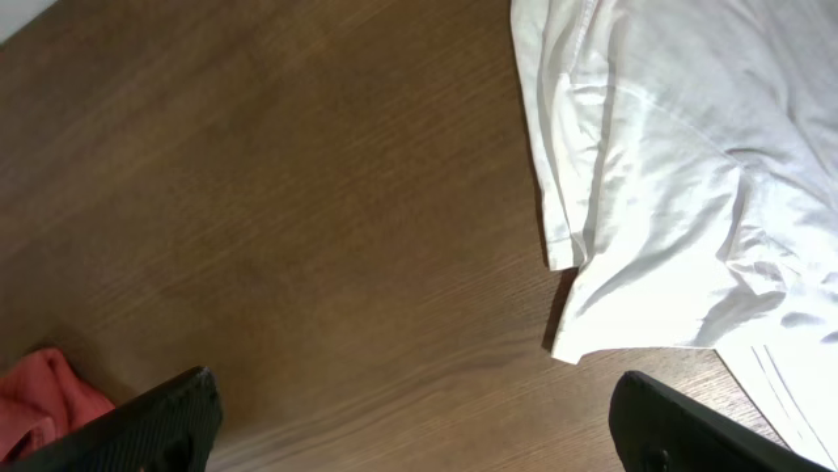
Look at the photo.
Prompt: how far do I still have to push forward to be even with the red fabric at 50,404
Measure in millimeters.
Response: Ignoring sideways offset, the red fabric is ahead of the fingertips along the approach axis by 197 millimetres.

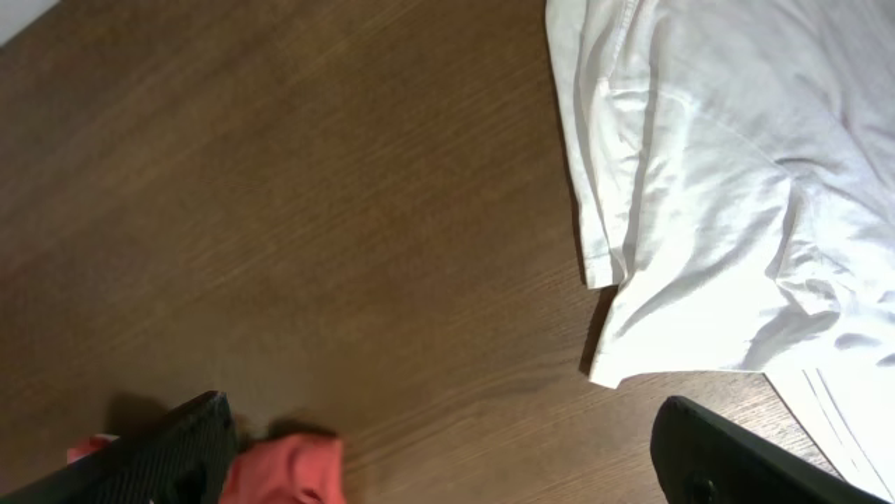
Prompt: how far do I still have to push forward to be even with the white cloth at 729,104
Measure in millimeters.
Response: Ignoring sideways offset, the white cloth at 729,104 is ahead of the fingertips along the approach axis by 225 millimetres.

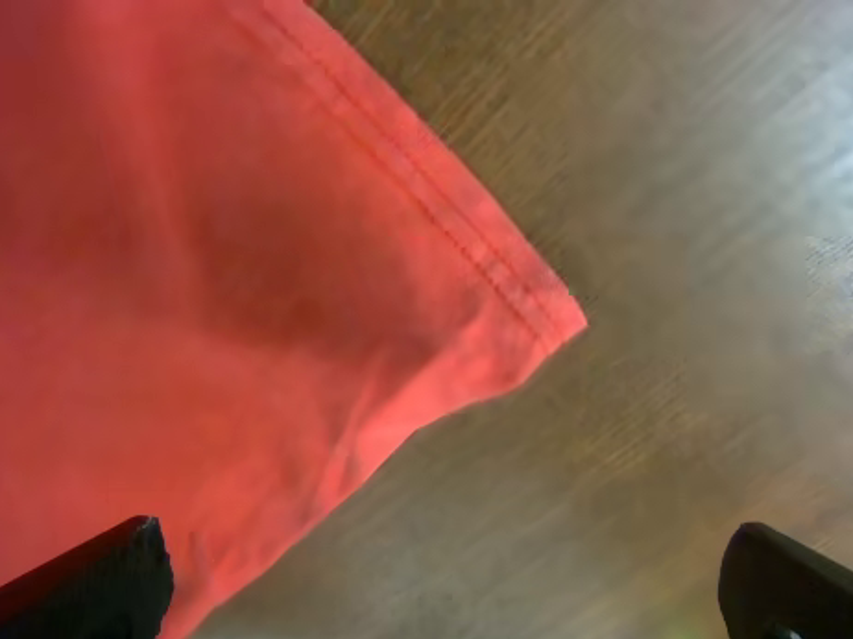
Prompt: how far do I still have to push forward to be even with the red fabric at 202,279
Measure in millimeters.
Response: Ignoring sideways offset, the red fabric is ahead of the fingertips along the approach axis by 93 millimetres.

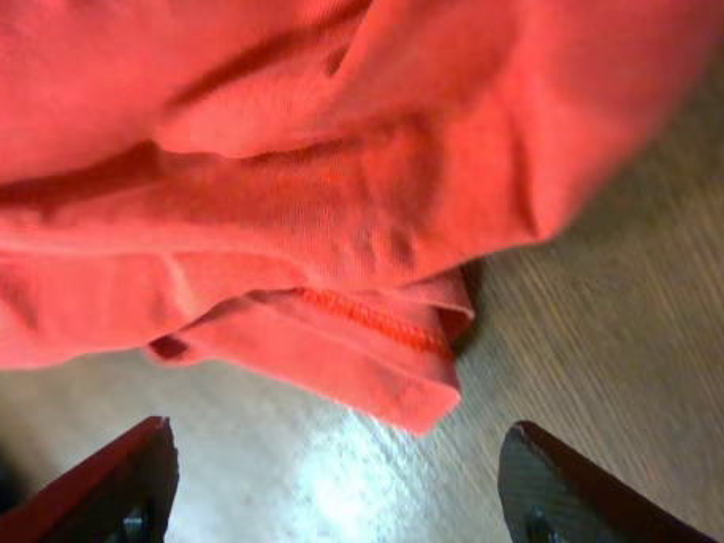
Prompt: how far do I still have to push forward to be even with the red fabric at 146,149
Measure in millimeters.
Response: Ignoring sideways offset, the red fabric is ahead of the fingertips along the approach axis by 73 millimetres.

